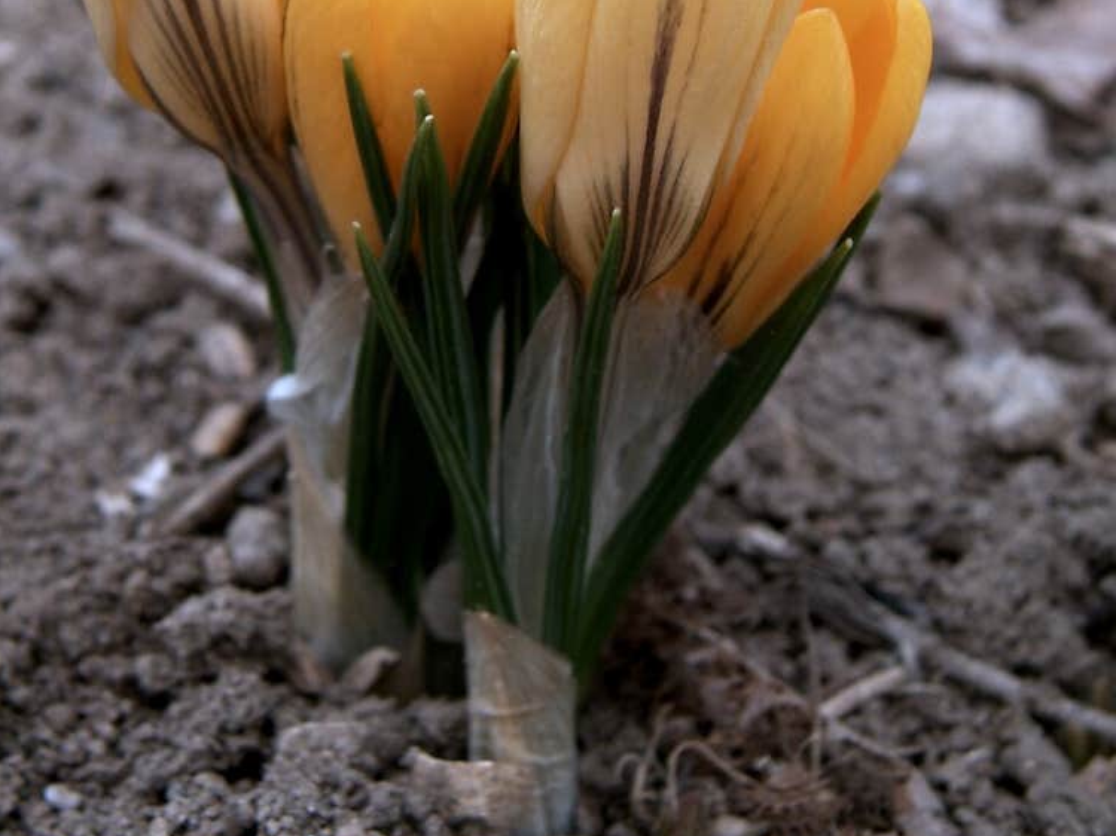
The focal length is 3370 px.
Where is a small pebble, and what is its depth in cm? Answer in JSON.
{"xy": [1012, 402], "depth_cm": 28.0}
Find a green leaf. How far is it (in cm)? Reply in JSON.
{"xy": [704, 444], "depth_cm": 22.0}
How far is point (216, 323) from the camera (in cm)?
28.3
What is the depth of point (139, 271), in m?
0.29
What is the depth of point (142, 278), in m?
0.29
